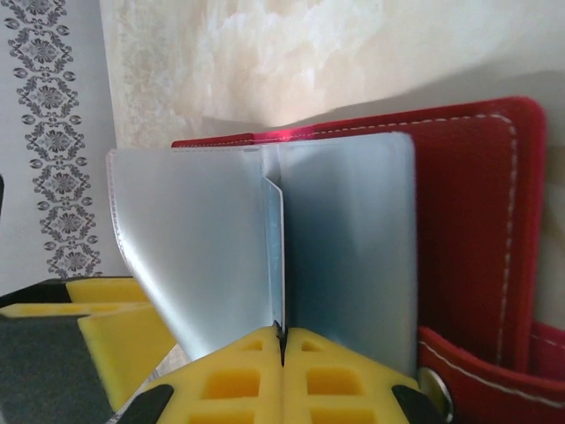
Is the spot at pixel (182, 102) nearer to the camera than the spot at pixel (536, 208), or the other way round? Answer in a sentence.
Comparing the spot at pixel (536, 208) with the spot at pixel (182, 102), the nearer to the camera is the spot at pixel (536, 208).
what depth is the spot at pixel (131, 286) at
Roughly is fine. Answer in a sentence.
The camera is separated from the spot at pixel (131, 286) by 7 inches.
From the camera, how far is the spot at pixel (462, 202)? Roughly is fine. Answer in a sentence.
Relative to the camera, the spot at pixel (462, 202) sits at a depth of 3 inches.
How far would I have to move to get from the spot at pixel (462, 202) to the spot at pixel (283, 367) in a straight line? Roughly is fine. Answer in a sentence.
The vector from the spot at pixel (462, 202) to the spot at pixel (283, 367) has a length of 2 inches.
